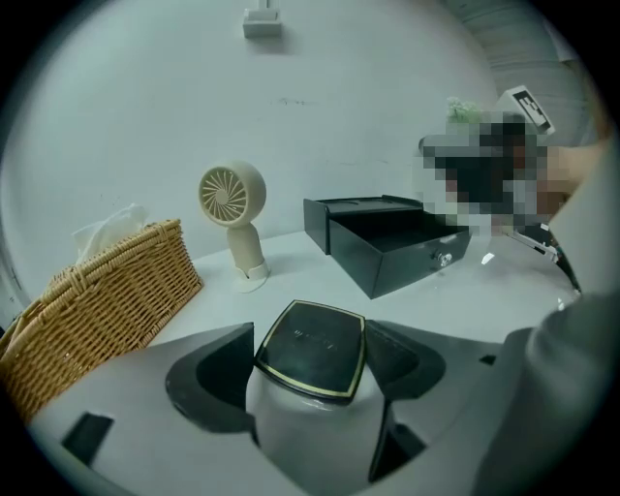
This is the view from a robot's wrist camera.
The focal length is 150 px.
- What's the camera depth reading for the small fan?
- 13.2 cm
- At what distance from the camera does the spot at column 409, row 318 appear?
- 12.3 cm
